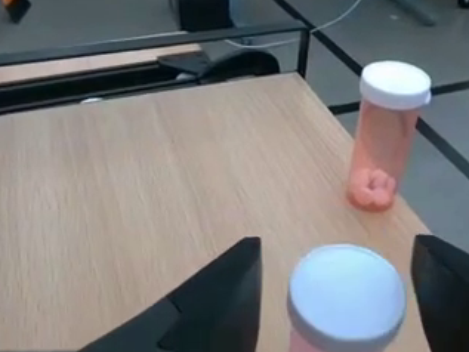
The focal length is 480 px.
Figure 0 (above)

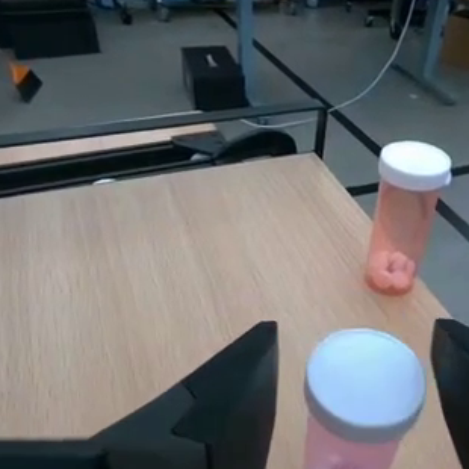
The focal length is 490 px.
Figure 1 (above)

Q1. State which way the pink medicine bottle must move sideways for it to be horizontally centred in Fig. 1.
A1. left

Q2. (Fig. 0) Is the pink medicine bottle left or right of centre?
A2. right

